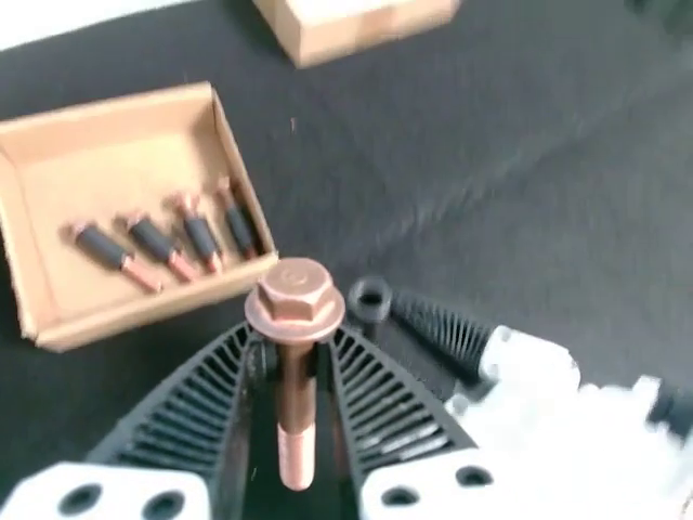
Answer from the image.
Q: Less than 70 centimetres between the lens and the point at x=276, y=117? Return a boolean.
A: true
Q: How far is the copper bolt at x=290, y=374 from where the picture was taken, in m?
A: 0.124 metres
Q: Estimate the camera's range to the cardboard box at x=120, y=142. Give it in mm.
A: 370 millimetres
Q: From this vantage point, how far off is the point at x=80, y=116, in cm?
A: 34.5 centimetres
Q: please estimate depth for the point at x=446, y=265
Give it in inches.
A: 15.4 inches
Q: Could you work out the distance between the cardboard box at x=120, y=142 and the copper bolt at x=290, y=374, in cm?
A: 30.8 centimetres
